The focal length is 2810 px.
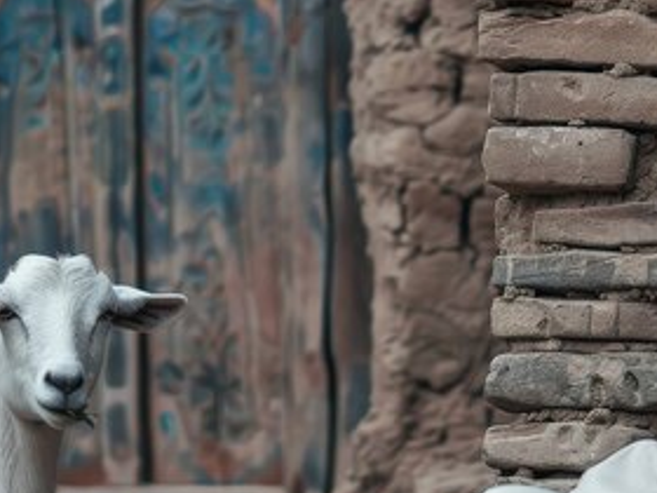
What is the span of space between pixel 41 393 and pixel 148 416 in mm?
1817

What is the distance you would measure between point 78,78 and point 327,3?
679mm

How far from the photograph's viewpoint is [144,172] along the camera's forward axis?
7351 millimetres

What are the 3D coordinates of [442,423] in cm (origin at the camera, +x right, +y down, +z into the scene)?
(29, 44, 704)

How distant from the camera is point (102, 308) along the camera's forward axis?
5781mm

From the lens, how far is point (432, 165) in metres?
6.92

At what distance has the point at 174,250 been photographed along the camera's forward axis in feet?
24.1

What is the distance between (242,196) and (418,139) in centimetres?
63

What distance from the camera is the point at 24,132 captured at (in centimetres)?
734

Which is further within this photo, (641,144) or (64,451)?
(64,451)

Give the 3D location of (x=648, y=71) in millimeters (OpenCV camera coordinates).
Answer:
(638, -349, 5572)

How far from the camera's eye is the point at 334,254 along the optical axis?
7300 millimetres

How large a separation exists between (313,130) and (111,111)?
529 millimetres

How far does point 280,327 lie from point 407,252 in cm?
53

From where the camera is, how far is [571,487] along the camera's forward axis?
5.47 m

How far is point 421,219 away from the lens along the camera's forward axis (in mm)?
6953

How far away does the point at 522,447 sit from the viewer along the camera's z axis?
18.1ft

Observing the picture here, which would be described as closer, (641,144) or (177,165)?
(641,144)

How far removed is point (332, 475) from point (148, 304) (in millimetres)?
1519

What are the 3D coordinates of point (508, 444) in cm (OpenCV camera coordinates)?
(35, 39, 551)

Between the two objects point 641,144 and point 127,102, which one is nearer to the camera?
point 641,144
